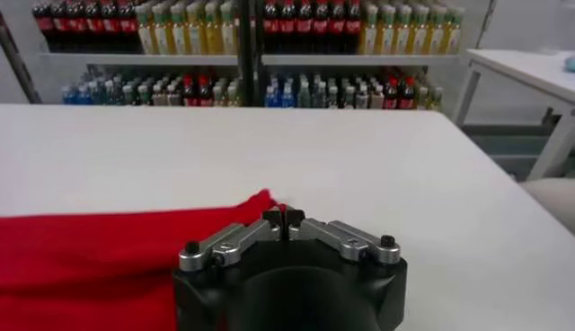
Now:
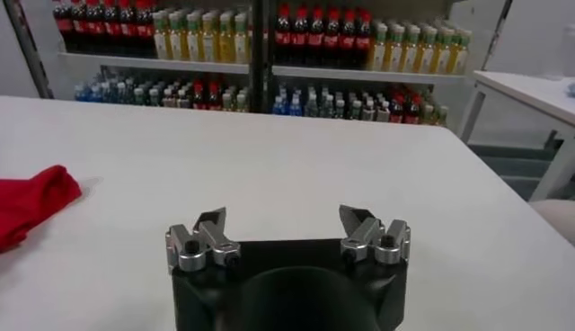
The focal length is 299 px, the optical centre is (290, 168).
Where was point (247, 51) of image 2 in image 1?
[235, 41]
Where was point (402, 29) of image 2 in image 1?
[393, 9]
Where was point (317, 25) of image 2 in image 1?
[305, 10]
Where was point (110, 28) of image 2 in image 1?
[92, 25]
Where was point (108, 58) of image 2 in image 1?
[93, 56]
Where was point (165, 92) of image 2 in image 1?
[154, 88]
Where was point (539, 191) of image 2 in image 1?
[537, 169]
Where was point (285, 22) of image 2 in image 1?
[272, 8]
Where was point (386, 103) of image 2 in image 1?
[380, 87]
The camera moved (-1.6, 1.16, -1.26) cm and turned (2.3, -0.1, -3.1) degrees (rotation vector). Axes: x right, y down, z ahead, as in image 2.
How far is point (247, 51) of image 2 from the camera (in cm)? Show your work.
Match in image 1: (235, 41)
Lens distortion: small
Corrected for the turn = (235, 41) rotated by (-2.3, 0.1, 3.1) degrees = (243, 52)
Parallax in x = 243 - 247 = -4 px, too small to triangulate
Estimated depth: about 133.7 cm
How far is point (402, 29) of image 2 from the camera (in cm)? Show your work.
Match in image 1: (393, 9)
Lens distortion: small
Corrected for the turn = (393, 9) rotated by (-2.3, 0.1, 3.1) degrees = (400, 30)
Parallax in x = 400 - 402 = -2 px, too small to triangulate
Estimated depth: about 128.2 cm
